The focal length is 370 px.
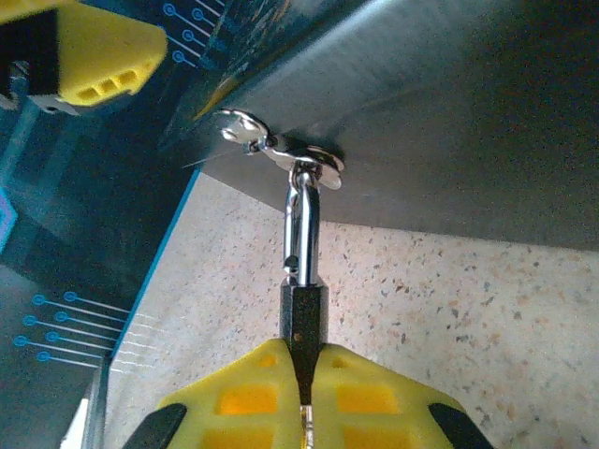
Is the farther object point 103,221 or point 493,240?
point 103,221

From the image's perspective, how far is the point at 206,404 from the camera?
0.209 feet

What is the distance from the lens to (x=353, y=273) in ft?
0.533

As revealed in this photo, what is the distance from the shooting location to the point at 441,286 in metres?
0.122

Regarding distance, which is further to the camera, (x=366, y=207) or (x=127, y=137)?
(x=127, y=137)

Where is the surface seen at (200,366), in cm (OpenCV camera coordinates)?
(-7.3, 10.0, 26.4)

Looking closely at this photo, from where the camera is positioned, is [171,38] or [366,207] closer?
[366,207]

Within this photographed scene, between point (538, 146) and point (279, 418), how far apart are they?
0.205 ft

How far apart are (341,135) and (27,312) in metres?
0.689

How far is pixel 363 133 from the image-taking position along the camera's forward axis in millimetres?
81

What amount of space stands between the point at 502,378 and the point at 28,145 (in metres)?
0.659

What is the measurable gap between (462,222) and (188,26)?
62.1cm

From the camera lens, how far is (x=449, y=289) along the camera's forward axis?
11.9 cm

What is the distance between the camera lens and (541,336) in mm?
92

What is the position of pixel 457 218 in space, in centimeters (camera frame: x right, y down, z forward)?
(4.6, -0.3, 10.8)

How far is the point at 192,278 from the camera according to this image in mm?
367

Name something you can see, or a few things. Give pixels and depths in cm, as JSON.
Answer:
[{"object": "padlock", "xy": [304, 313], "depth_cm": 8.6}]

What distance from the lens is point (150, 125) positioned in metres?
0.599
